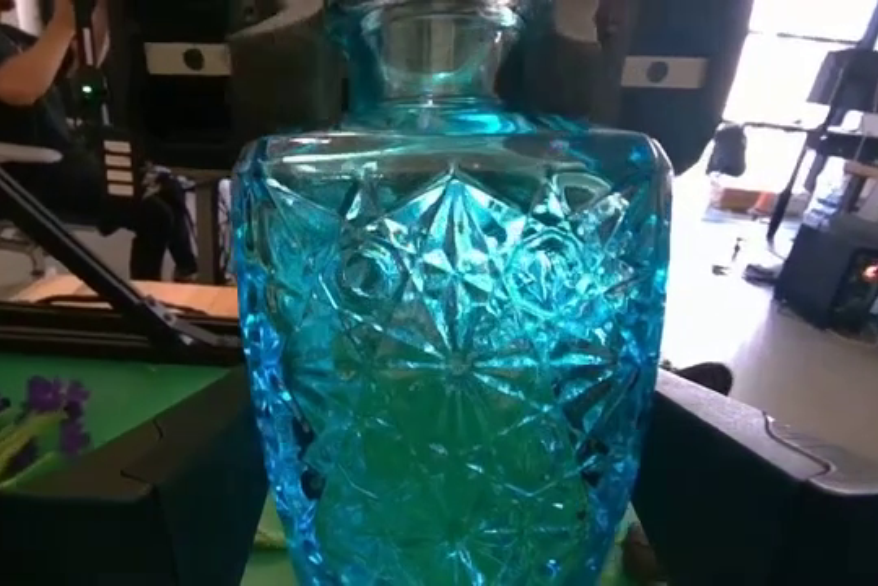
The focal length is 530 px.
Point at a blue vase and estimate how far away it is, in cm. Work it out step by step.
Location: (451, 233)
Edge pixels: (239, 293), (664, 293)
Size in the image = 664 - 239 = 425 px
Physical size ~ 6.0 cm
Depth = focal length * physical size / size in the image = 530 * 6.0 / 425 = 7.5 cm
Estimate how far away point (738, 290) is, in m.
3.24
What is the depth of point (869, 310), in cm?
275.7
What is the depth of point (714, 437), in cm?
7.3
